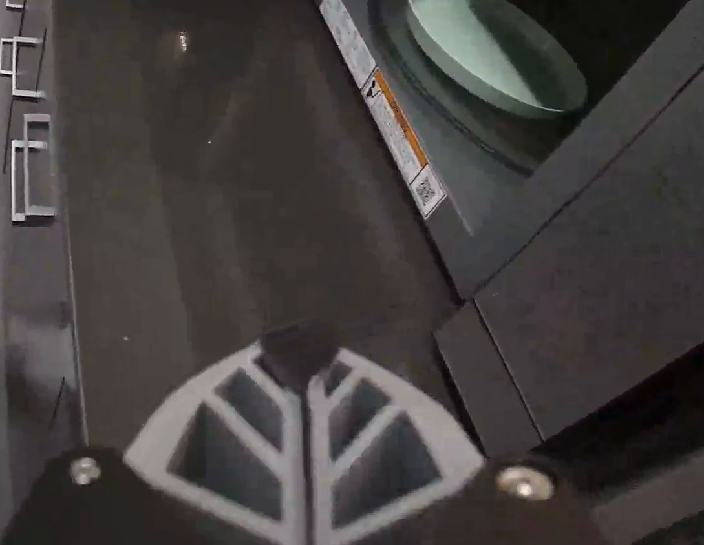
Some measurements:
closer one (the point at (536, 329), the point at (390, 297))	the point at (536, 329)
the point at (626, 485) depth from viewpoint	28.5cm
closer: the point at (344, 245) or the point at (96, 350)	the point at (96, 350)
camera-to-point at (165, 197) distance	37.7cm
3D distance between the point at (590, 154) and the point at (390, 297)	15.1cm
